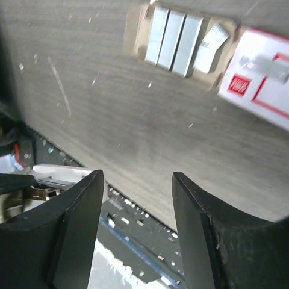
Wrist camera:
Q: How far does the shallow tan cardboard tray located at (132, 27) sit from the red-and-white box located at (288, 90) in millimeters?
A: 130
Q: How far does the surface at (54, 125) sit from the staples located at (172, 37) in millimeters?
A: 237
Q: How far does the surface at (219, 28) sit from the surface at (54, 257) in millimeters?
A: 147
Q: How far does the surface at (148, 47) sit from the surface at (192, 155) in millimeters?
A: 89
